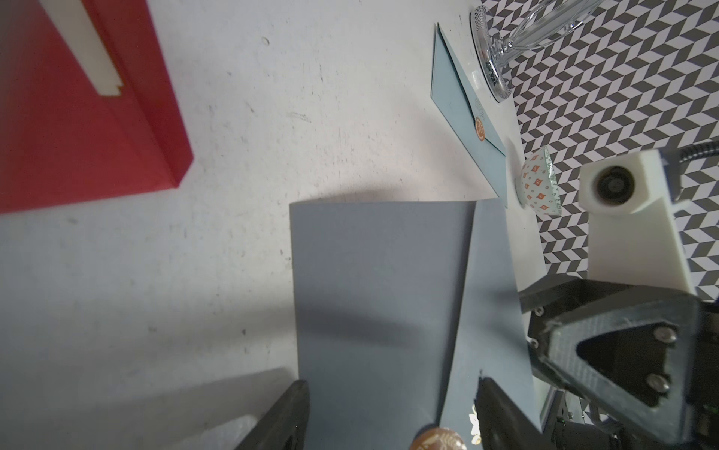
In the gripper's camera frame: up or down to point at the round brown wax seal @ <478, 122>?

Up.

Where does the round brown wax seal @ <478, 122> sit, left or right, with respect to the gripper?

Right.

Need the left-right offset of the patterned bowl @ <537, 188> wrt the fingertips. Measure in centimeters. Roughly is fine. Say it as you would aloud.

Right twenty-six centimetres.

